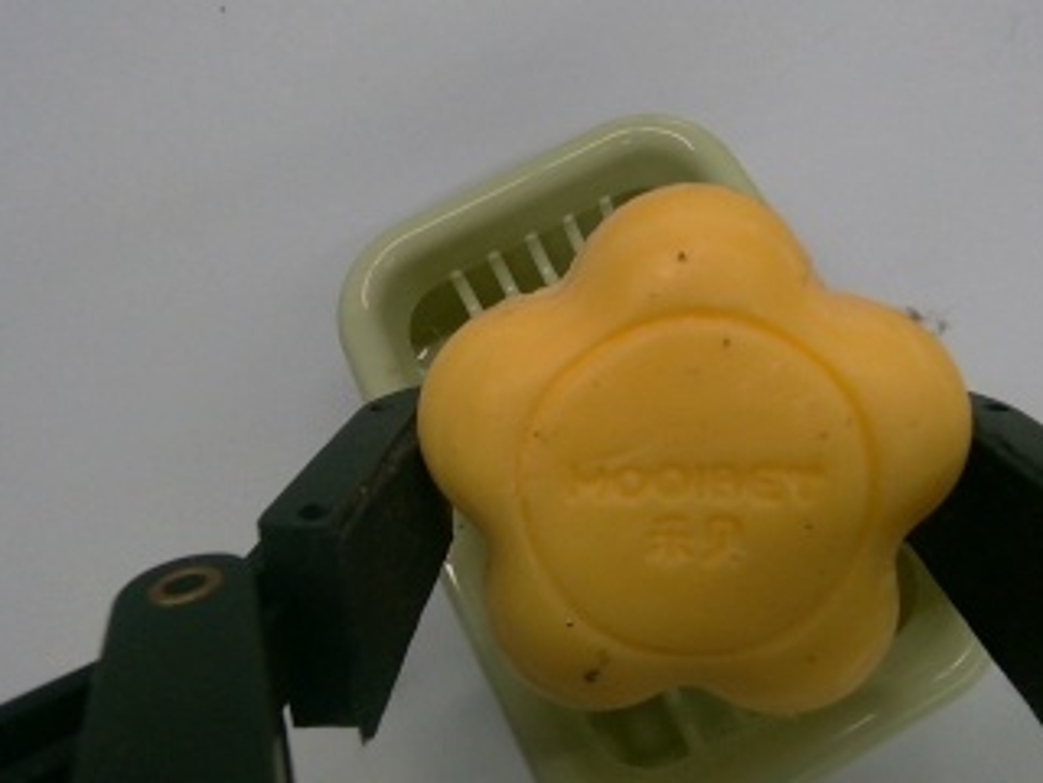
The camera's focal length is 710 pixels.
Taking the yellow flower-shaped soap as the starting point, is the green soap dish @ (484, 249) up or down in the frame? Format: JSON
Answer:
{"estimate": "up"}
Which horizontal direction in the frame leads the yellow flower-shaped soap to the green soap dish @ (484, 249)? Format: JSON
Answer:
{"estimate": "left"}
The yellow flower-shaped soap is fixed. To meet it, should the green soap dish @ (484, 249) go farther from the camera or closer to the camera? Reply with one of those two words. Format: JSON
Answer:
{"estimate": "closer"}
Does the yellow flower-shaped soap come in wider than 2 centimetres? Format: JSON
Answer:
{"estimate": true}
